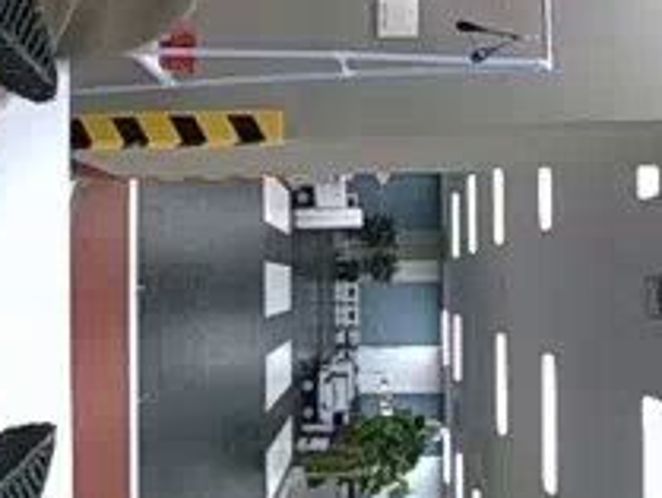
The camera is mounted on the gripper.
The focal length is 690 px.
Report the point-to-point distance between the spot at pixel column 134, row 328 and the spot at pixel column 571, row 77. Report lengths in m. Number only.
2.10
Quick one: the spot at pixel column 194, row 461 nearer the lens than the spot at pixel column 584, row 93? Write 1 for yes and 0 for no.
0
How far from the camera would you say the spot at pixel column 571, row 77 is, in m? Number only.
2.09
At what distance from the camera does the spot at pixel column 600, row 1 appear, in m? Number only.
2.09
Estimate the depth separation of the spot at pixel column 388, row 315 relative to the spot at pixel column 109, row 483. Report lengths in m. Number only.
7.70
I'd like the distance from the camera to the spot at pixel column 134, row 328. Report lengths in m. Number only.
3.09
